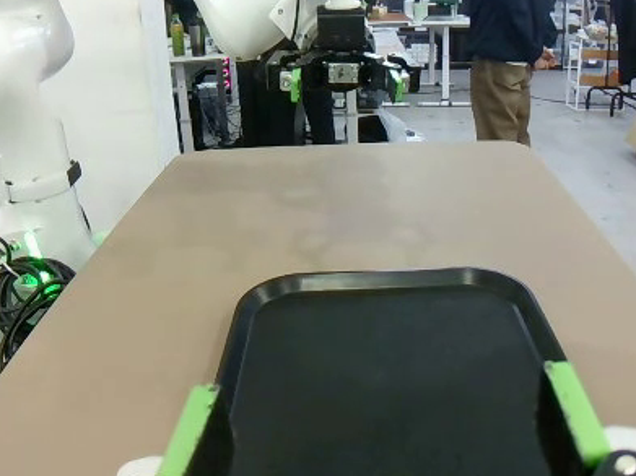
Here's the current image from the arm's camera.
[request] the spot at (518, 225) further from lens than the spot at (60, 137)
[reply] Nope.
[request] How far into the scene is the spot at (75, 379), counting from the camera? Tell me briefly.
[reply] The depth is 443 millimetres.
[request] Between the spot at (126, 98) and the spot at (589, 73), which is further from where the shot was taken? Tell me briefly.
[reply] The spot at (589, 73), I'd say.
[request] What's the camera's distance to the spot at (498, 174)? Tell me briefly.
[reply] Somewhere near 796 millimetres.
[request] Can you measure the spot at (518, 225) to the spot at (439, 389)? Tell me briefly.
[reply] I get 297 millimetres.
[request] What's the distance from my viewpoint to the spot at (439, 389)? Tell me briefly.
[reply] Depth: 405 millimetres.
